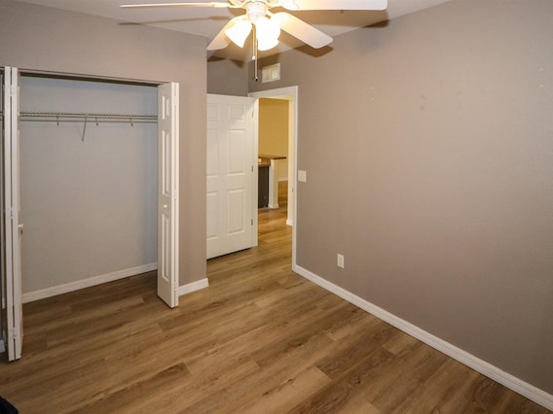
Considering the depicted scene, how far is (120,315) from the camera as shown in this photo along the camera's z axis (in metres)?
3.24

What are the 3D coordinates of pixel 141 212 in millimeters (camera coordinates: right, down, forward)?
(-1550, 62, 4102)

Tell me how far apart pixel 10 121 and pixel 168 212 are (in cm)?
132

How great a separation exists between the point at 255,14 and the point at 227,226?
330 centimetres

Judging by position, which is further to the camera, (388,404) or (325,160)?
(325,160)

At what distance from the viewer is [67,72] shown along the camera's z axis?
285 cm

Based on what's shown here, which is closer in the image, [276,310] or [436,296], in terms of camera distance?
[436,296]

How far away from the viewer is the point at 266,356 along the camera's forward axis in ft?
8.67

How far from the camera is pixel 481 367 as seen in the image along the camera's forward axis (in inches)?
95.8

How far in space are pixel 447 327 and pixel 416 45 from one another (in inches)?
86.7

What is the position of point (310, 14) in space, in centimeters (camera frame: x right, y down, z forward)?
(27, -153, 276)

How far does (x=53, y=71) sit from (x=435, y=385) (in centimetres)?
363

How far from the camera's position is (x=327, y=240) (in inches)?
147

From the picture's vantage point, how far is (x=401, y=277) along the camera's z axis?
118 inches

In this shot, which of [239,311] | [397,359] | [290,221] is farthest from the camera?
[290,221]

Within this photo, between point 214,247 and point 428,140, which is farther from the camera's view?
point 214,247

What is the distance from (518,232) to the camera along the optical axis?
2.20 m

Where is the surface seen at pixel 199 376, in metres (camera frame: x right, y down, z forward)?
(-0.53, 1.16, 2.42)

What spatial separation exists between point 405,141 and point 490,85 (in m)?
0.72

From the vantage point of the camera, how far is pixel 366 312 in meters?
3.29

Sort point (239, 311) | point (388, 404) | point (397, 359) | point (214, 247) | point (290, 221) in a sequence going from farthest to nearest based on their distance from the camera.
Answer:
point (290, 221), point (214, 247), point (239, 311), point (397, 359), point (388, 404)

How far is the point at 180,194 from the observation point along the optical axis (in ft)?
11.8

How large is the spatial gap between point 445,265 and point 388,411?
113 cm
